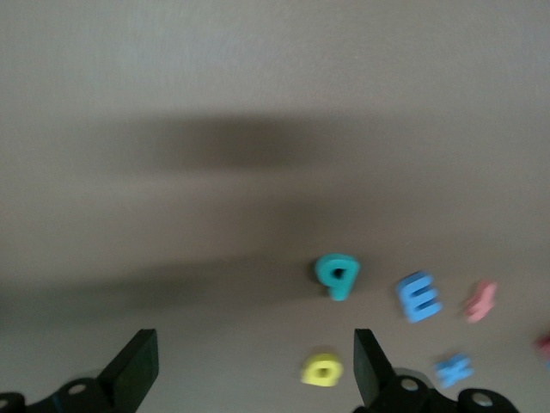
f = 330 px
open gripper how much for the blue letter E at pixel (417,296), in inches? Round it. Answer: 1
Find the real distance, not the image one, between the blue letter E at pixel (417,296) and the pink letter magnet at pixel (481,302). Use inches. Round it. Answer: 2
